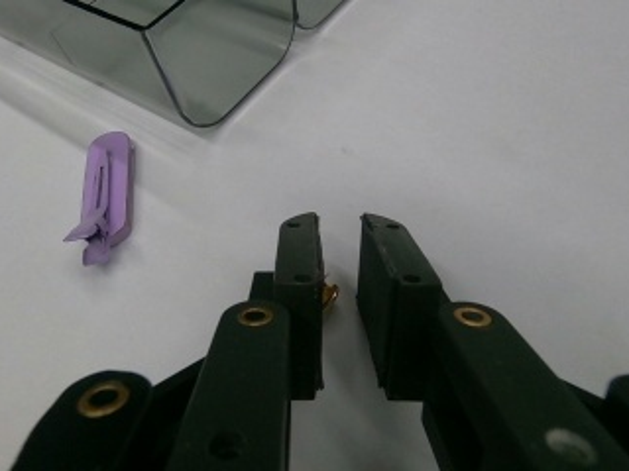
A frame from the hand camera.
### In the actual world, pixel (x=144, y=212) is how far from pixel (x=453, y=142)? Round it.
10 cm

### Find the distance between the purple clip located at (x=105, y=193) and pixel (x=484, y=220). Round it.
12 cm

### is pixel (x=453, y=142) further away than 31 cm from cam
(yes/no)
no

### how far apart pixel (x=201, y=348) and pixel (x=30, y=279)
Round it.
6 cm

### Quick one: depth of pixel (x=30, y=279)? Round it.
13 cm

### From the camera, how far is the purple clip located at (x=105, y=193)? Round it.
13 cm

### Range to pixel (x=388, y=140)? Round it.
14 cm

